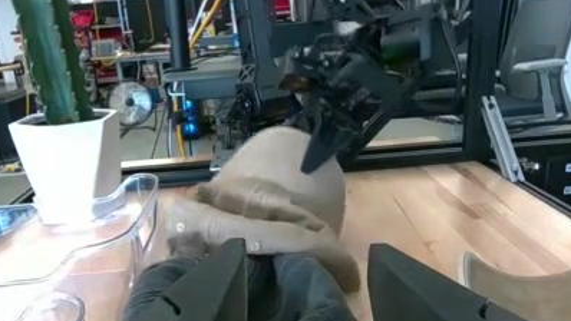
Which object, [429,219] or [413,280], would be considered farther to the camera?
[429,219]

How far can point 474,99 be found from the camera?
2.101ft

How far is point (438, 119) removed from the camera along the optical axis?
2.578 ft

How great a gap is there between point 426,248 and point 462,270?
0.157 ft

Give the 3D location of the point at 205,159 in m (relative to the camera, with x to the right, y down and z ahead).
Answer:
(-0.117, -0.001, 0.678)

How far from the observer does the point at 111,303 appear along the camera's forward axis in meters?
0.368

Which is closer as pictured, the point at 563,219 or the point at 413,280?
the point at 413,280

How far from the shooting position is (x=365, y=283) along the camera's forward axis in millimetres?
393

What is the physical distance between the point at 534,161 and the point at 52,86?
642 millimetres

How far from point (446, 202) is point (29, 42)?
505 mm

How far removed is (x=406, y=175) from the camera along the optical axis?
60.4 centimetres

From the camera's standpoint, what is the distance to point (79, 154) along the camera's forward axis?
1.590ft

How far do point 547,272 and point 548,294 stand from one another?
3.5cm

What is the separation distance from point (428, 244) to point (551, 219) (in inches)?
5.39

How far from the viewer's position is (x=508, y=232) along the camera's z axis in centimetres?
45.4

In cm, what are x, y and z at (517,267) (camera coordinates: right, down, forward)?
(19.9, 9.2, 40.1)

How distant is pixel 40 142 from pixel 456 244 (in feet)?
1.422

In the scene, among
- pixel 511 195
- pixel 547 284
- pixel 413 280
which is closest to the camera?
pixel 413 280

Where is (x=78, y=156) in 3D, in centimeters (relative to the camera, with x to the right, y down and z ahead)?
(-22.0, -0.4, 48.5)

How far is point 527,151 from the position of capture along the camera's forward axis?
65.8 cm

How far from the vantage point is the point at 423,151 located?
2.156 ft

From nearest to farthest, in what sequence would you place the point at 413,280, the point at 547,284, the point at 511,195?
the point at 413,280 → the point at 547,284 → the point at 511,195
